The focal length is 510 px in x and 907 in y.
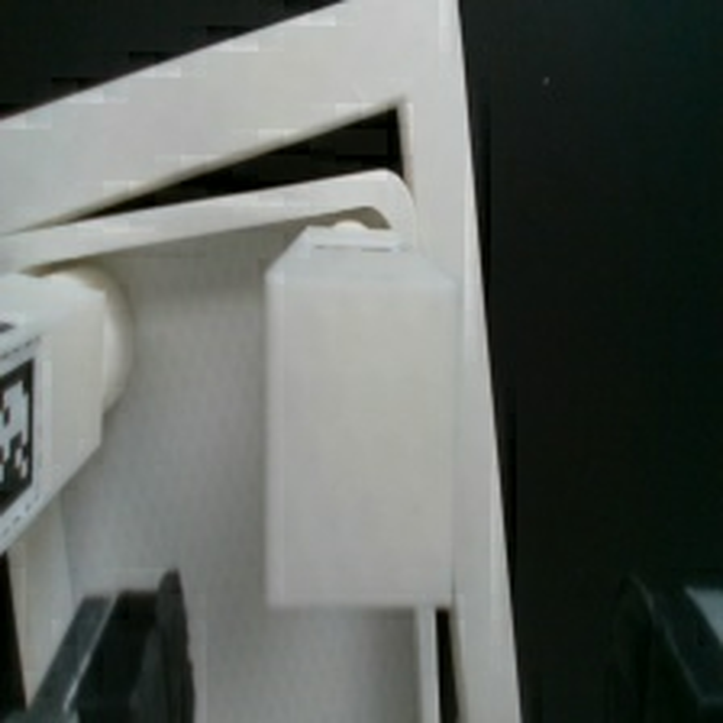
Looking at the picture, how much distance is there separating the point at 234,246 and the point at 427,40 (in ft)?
0.281

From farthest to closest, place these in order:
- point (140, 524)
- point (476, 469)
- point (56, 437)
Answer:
point (140, 524), point (476, 469), point (56, 437)

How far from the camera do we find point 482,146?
203mm

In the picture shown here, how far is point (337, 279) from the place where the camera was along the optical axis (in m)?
0.082

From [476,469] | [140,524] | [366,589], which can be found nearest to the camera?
[366,589]

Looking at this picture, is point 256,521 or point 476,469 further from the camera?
point 256,521

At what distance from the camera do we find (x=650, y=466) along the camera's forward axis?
218mm

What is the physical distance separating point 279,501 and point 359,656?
148 mm

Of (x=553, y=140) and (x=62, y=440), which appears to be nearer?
(x=62, y=440)

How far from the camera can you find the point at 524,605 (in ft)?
0.727

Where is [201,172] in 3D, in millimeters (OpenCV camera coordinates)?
(-57, -35, 176)

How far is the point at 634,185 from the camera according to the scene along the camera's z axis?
20.7 cm

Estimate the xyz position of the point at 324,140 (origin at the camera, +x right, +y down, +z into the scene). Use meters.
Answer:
(-0.016, -0.046, 0.192)

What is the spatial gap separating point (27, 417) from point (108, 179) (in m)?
0.054

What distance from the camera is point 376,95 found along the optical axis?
0.562 feet

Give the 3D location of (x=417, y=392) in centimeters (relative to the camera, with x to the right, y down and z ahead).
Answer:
(0.8, 0.3, 8.2)

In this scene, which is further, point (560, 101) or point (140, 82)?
point (560, 101)

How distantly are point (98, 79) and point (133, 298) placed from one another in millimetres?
48

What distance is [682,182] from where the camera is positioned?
0.682 feet

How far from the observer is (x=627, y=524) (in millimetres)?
221

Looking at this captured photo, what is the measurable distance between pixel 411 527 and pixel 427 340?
0.018m

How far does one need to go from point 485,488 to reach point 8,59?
0.199 meters

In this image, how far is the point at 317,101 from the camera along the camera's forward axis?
17.1 cm
